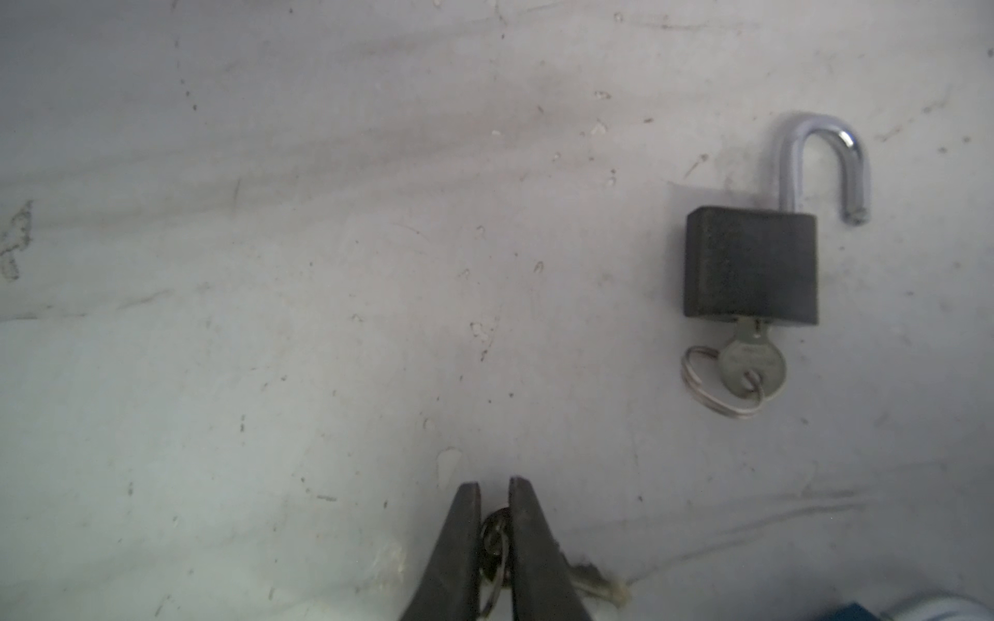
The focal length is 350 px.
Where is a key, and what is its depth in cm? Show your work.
Location: (750, 354)
Edge pixels: (751, 395), (752, 318)
Span in the image = √((752 - 751)² + (395 - 318)²) = 77 px
Real span ≈ 2.0 cm
Depth = focal length × real span / span in the image = 350 × 2.0 / 77 = 9.1 cm
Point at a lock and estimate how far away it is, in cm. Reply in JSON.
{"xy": [750, 260], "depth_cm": 9.3}
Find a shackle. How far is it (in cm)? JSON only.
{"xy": [833, 128], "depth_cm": 10.3}
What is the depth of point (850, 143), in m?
0.103
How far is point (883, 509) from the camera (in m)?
0.094
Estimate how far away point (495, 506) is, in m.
0.100
